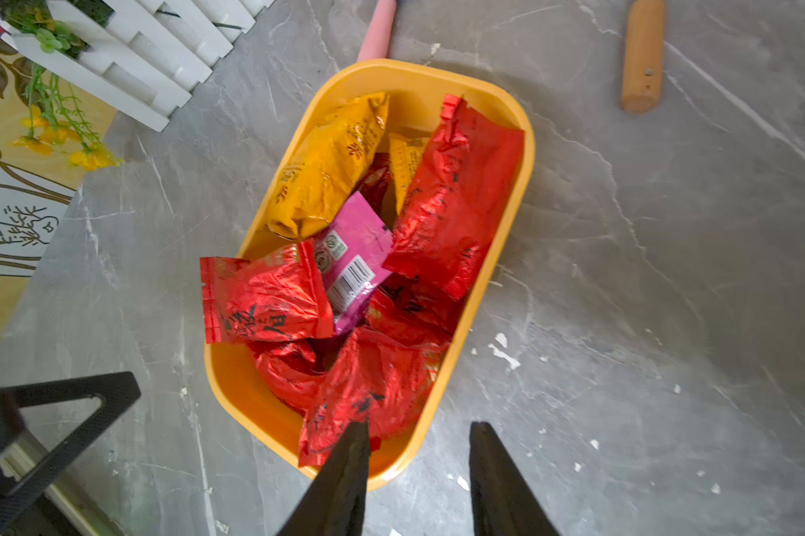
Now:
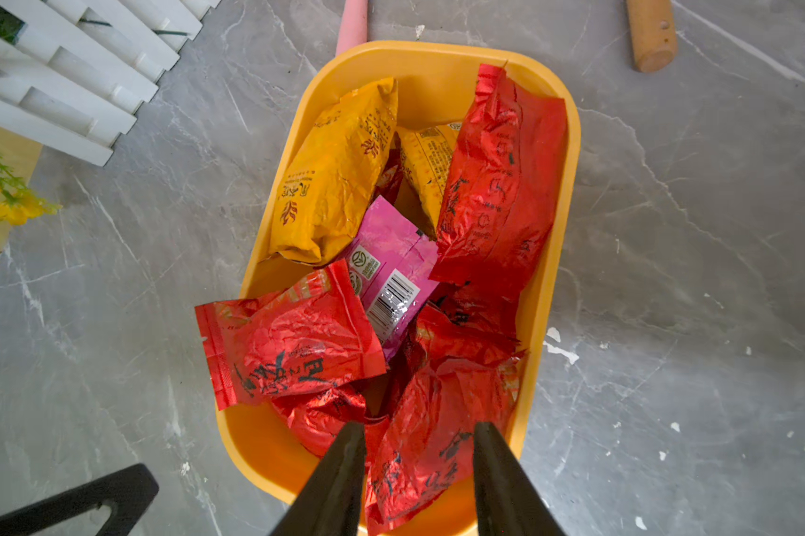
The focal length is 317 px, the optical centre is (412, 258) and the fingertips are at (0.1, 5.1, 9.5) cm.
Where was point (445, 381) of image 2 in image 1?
[363, 346]
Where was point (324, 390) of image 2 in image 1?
[283, 341]
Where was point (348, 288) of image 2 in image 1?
[314, 263]
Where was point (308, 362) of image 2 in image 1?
[274, 316]
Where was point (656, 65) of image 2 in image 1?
[640, 108]
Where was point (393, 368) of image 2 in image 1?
[341, 335]
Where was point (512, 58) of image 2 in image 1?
[489, 89]
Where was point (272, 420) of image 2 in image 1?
[247, 361]
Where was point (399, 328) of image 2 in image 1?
[354, 304]
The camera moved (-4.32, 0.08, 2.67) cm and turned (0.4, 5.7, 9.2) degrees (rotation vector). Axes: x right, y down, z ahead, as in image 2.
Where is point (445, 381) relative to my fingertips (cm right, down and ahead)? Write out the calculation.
In image 1: (363, 346)
Lens distortion: small
With the camera's turn undone = (363, 346) rotated by (-0.4, -5.7, -9.2) degrees = (345, 359)
Parallax in x = 345 - 445 = -100 px
Pixels from centre = 345 - 412 = -67 px
Depth = (focal length · move right - pixels from centre · move ahead) / parallax = (317 · (-4.32) - (-67) · 2.67) / (-100) = (-1369.44 - (-178.89)) / (-100) = -1190.55 / (-100) = 11.9 cm
Right of the camera ≈ 1.3 cm
Down from the camera ≈ 4.3 cm
Offset = (right, down, depth) - fingertips = (1.3, 4.3, 11.9) - (0.1, 5.1, 9.5) = (1.2, -0.8, 2.4) cm
Is that point where the fingertips would close? no
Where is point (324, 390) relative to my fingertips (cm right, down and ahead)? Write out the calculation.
In image 1: (283, 341)
Lens distortion: small
With the camera's turn undone = (283, 341) rotated by (-0.4, -5.7, -9.2) degrees = (261, 370)
Parallax in x = 261 - 324 = -63 px
Pixels from centre = 261 - 412 = -151 px
Depth = (focal length · move right - pixels from centre · move ahead) / parallax = (317 · (-4.32) - (-151) · 2.67) / (-63) = (-1369.44 - (-403.17)) / (-63) = -966.27 / (-63) = 15.3 cm
Right of the camera ≈ -4.3 cm
Down from the camera ≈ 5.9 cm
Offset = (right, down, depth) - fingertips = (-4.3, 5.9, 15.3) - (0.1, 5.1, 9.5) = (-4.4, 0.8, 5.8) cm
Is that point where the fingertips would close? no
